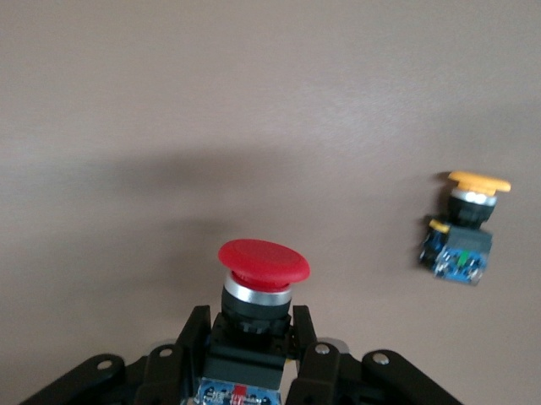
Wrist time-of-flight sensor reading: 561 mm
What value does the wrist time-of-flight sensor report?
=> The wrist time-of-flight sensor reports 561 mm.
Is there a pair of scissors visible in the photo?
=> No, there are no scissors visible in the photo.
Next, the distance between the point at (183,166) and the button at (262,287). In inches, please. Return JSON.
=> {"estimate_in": 5.8}
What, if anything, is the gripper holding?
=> A red push button
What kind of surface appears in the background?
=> A plain, light greyish-beige surface
